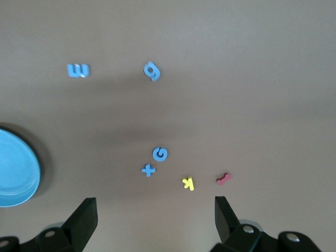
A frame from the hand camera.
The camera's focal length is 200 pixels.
What's the approach-axis offset to the blue plus @ <149, 170> from the fingertips? Use centimeters. Just the number.
29.2
Is the blue plus @ <149, 170> to the gripper's left or to its right?
left
